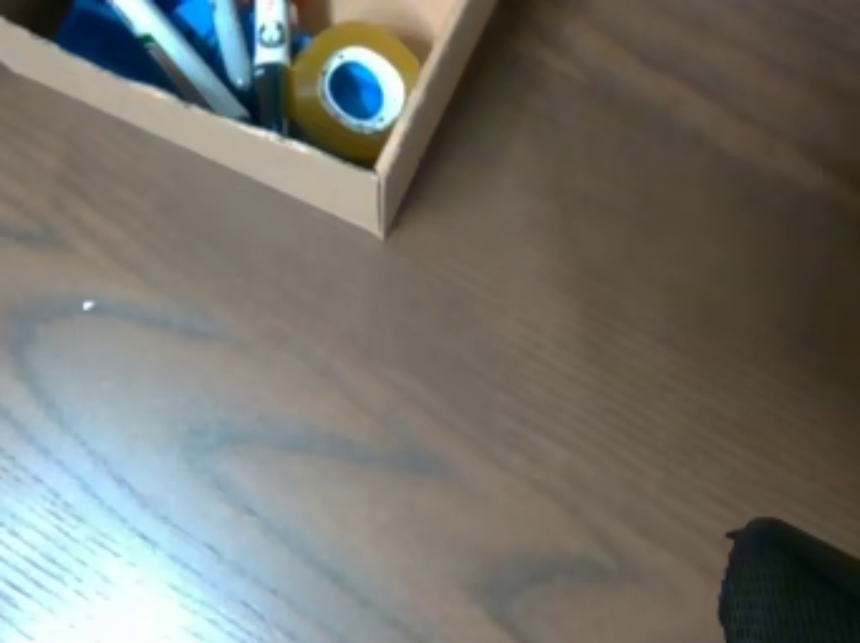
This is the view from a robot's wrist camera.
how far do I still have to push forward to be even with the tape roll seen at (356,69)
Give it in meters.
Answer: 0.270 meters.
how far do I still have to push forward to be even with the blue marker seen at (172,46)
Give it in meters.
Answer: 0.271 meters.
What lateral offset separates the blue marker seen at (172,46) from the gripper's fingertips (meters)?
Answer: 0.066 meters left.
